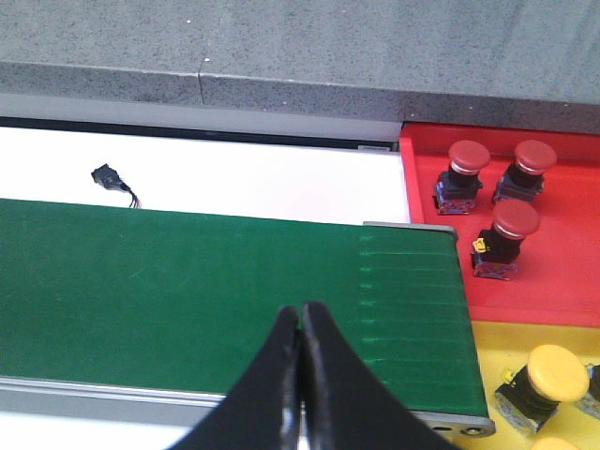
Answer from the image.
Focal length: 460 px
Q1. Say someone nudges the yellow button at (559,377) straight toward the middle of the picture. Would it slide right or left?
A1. left

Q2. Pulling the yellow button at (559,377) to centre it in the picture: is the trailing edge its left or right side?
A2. right

